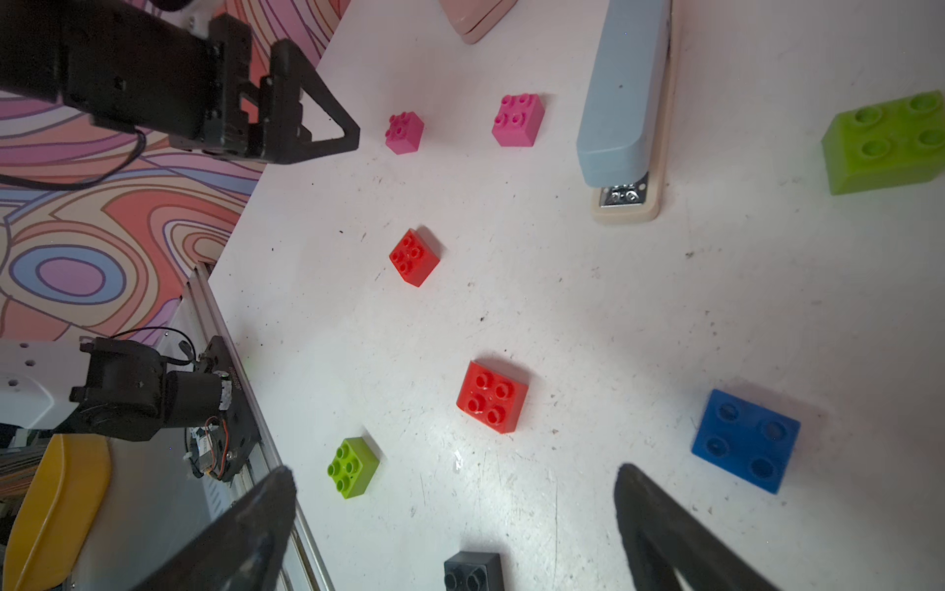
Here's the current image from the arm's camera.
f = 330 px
Q1. Is the stapler at (x=628, y=105) most distant from the right or left edge of the photo?
A1. left

Q2. From the camera's viewpoint, on which side of the stapler at (x=628, y=105) is the lime brick at (x=352, y=466) located: right or left?
A2. left

Q3. From the camera's viewpoint, would 'go right of the lime brick at (x=352, y=466)' be a good hint for finding the pink brick at (x=517, y=124)?
A3. yes

Q4. If this photo were flipped vertically, would the pink brick at (x=517, y=124) appear on the right or left side of the gripper?
A4. right

